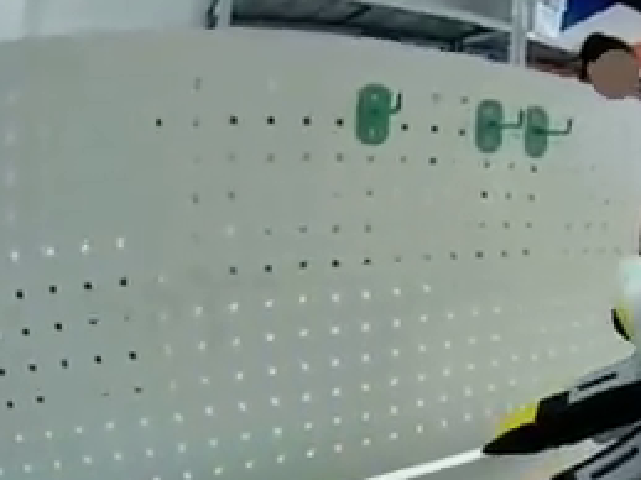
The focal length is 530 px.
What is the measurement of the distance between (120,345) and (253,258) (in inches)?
4.46

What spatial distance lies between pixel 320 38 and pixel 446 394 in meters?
0.315

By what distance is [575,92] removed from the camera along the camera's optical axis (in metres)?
0.435

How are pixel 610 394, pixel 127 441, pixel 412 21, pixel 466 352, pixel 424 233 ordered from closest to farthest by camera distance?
pixel 610 394, pixel 127 441, pixel 424 233, pixel 466 352, pixel 412 21

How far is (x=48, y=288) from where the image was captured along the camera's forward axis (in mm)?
323

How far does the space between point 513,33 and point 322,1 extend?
992 mm

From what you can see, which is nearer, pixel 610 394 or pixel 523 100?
pixel 610 394

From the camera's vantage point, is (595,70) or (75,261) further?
(595,70)

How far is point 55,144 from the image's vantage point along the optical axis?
12.29 inches

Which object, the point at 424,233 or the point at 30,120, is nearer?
the point at 30,120

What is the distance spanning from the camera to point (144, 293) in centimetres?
34.6

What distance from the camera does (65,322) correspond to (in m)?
0.330

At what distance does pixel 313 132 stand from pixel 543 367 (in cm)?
32.0

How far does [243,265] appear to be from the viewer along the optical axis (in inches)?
14.43

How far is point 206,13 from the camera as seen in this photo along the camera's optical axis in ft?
8.523

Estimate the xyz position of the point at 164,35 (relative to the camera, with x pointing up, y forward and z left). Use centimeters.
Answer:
(13.7, 32.4, 11.0)

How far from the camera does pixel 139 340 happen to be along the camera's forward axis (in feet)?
1.143

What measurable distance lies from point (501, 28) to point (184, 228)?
2.604 meters

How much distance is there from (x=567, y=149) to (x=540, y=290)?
0.449ft

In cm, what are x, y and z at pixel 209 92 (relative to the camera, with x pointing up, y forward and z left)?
(9.9, 34.0, 7.8)

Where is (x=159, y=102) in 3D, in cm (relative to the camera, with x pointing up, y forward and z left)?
(9.2, 33.0, 11.0)

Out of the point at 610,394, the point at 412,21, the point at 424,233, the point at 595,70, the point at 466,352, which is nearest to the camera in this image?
the point at 610,394

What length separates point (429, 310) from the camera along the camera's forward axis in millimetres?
419
